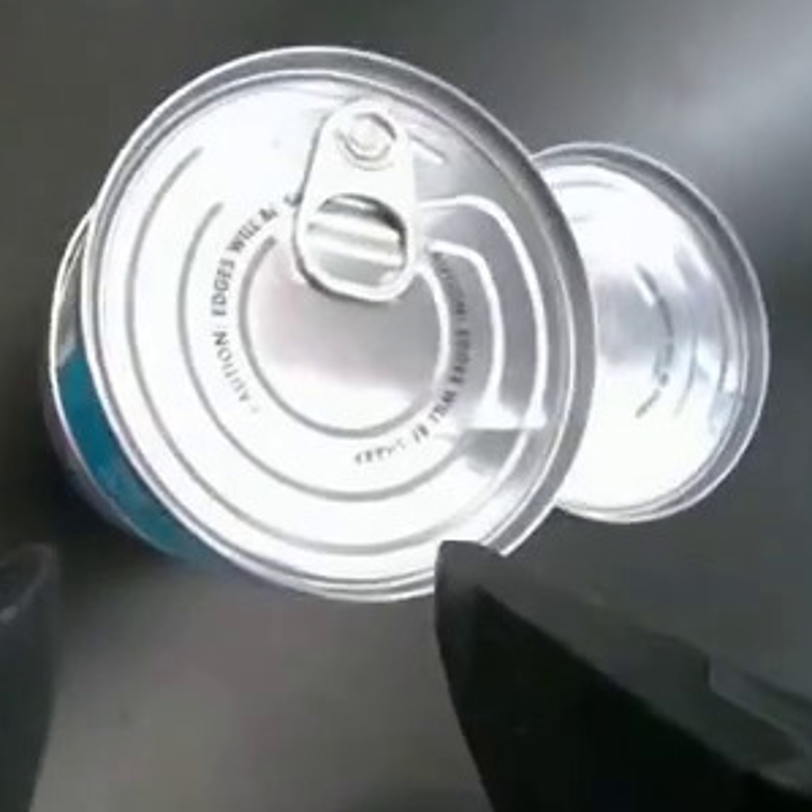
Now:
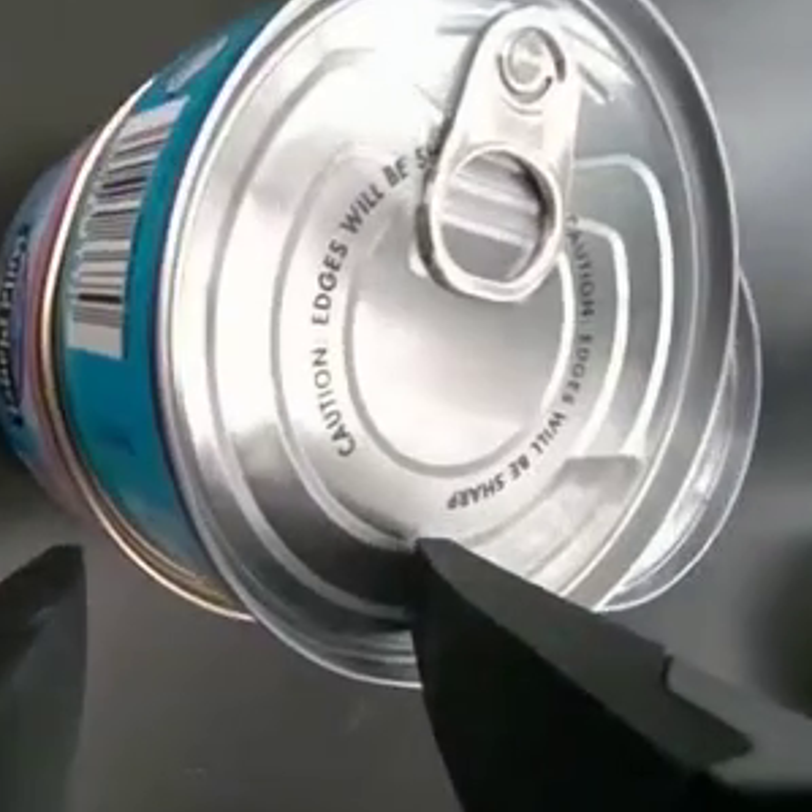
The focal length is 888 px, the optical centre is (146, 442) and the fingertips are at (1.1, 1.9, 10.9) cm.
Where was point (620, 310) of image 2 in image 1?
[492, 311]
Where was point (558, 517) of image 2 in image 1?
[470, 478]
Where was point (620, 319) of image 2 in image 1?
[494, 318]
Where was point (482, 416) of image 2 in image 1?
[376, 389]
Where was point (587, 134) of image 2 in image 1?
[431, 182]
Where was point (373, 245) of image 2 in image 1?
[256, 263]
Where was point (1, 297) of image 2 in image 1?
[44, 393]
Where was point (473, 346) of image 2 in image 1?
[358, 335]
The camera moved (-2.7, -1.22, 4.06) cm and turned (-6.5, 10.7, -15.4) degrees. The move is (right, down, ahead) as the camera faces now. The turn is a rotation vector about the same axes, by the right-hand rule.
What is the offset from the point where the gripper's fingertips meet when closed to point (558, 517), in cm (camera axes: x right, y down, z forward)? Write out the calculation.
In image 1: (470, 478)
Lens distortion: small
Without the rotation = (470, 478) rotated by (6.5, -10.7, 15.4) degrees = (286, 438)
Shift in x = 286 − 558 = -272 px
Pixels from centre = 286 − 146 = 140 px
Depth = (focal length × move right − pixels from centre × move ahead) ÷ shift = (888 × (-2.7) − 140 × 4.06) ÷ (-272) = (-2397.6 − 568.4) ÷ (-272) = -2966 ÷ (-272) = 10.9 cm
Right of the camera = (x − centre x) × depth ÷ focal length = (558 − 146) × 10.9 ÷ 888 = 5.1 cm
Down from the camera = (y − centre y) × depth ÷ focal length = (517 − 442) × 10.9 ÷ 888 = 0.9 cm
Offset = (right, down, depth) − fingertips = (5.1, 0.9, 10.9) − (1.1, 1.9, 10.9) = (4.0, -1.0, 0.0) cm
Would closing now pinch that exact spot? maybe
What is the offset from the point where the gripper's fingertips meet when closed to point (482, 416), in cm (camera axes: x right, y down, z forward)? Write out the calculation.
In image 1: (376, 389)
Lens distortion: small
Without the rotation = (376, 389) rotated by (6.5, -10.7, 15.4) degrees = (227, 331)
Shift in x = 227 − 482 = -255 px
Pixels from centre = 227 − 146 = 81 px
Depth = (focal length × move right − pixels from centre × move ahead) ÷ shift = (888 × (-2.7) − 81 × 4.06) ÷ (-255) = (-2397.6 − 328.86) ÷ (-255) = -2726.46 ÷ (-255) = 10.7 cm
Right of the camera = (x − centre x) × depth ÷ focal length = (482 − 146) × 10.7 ÷ 888 = 4.0 cm
Down from the camera = (y − centre y) × depth ÷ focal length = (416 − 442) × 10.7 ÷ 888 = -0.3 cm
Offset = (right, down, depth) − fingertips = (4.0, -0.3, 10.7) − (1.1, 1.9, 10.9) = (2.9, -2.2, -0.2) cm
Would closing now pinch that exact spot? no
